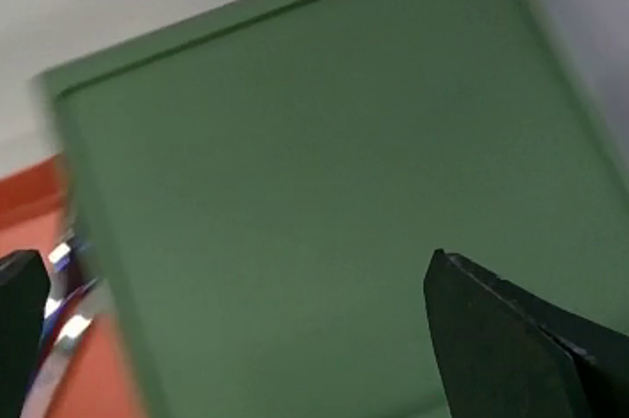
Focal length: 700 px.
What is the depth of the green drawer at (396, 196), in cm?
26.5
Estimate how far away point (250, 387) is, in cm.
24.9
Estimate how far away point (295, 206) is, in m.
0.265
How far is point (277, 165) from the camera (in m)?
0.270
